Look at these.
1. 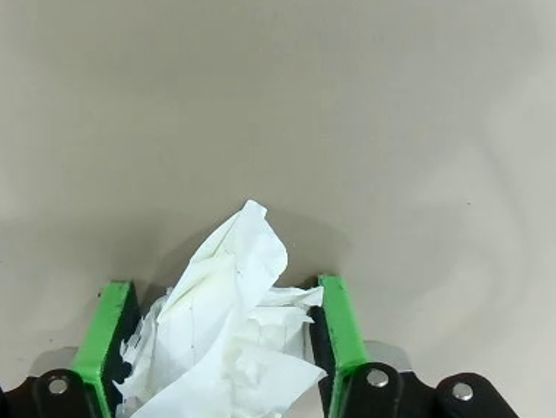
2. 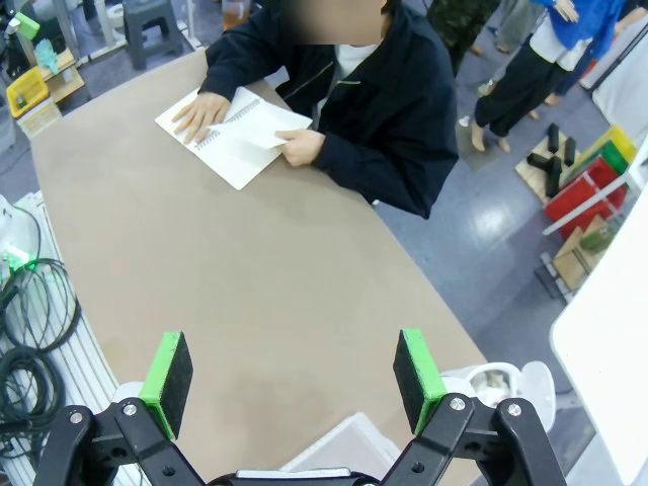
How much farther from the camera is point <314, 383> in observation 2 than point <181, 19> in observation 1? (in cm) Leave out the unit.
50.5
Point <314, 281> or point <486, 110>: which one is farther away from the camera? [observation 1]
point <314, 281>
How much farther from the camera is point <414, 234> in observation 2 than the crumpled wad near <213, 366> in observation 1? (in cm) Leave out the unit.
167.9
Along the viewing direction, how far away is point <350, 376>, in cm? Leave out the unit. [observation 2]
62.5
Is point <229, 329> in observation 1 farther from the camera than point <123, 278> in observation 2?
No
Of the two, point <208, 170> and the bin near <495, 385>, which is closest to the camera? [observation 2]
bin near <495, 385>
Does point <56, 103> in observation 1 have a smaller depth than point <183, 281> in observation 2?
Yes
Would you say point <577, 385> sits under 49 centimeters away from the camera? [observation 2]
No
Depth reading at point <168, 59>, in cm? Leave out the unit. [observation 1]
11.0
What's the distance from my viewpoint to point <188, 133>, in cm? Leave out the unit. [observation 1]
12.1
